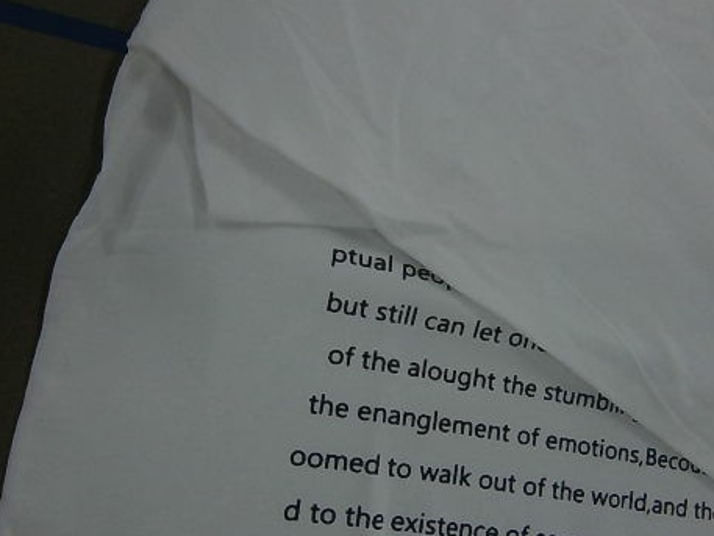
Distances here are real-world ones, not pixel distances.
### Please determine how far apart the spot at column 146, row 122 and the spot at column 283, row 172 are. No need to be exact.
roughly 6 centimeters

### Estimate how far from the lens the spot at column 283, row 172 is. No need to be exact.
roughly 32 centimeters

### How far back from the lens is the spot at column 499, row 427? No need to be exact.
roughly 33 centimeters

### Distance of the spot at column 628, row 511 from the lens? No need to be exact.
roughly 34 centimeters

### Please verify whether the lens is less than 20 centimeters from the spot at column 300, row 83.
no

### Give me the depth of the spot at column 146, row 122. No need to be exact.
roughly 31 centimeters

